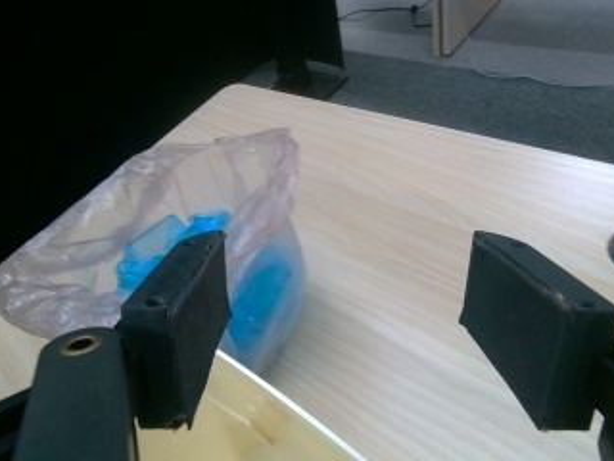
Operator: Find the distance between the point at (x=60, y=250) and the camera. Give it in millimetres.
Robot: 285
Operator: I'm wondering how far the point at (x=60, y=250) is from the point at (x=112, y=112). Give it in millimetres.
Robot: 1005
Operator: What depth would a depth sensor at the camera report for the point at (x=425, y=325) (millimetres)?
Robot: 311
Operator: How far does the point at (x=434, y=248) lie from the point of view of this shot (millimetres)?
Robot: 351
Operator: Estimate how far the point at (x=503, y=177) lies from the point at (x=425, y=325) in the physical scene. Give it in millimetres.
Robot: 167
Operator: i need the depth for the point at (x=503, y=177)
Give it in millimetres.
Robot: 381
